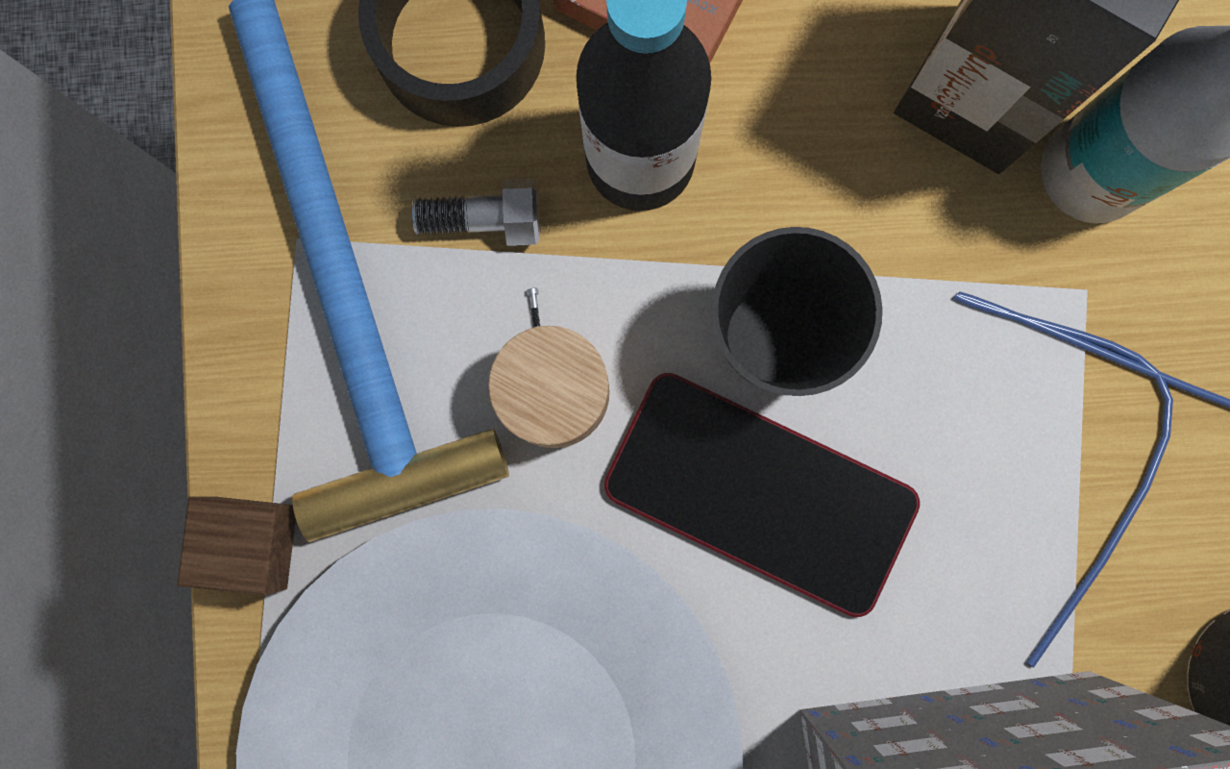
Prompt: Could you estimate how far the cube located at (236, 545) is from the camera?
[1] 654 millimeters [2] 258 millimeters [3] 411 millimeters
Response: [1]

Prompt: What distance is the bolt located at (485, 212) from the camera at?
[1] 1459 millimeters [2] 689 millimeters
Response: [2]

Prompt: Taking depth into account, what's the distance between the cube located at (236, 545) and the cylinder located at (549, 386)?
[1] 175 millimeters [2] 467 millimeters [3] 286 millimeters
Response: [1]

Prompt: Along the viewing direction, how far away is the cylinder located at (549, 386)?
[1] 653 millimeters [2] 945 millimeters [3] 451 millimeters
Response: [1]

